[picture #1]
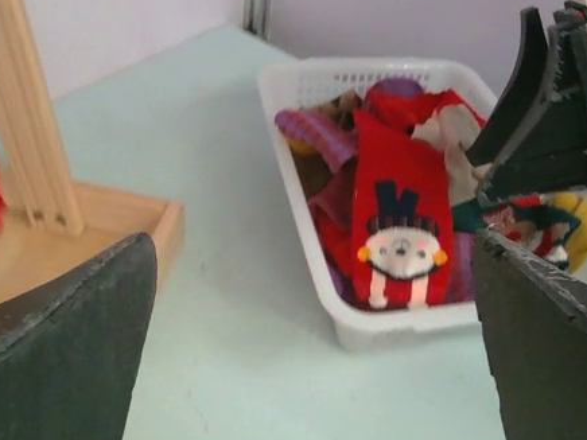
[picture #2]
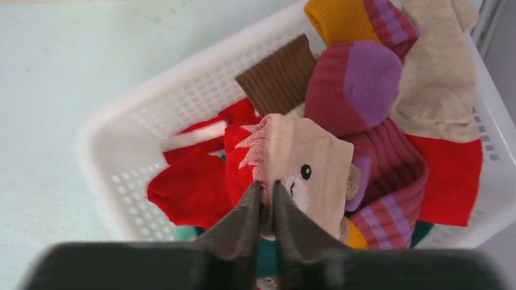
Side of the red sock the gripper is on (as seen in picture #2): left
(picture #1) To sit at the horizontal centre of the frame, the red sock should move left.
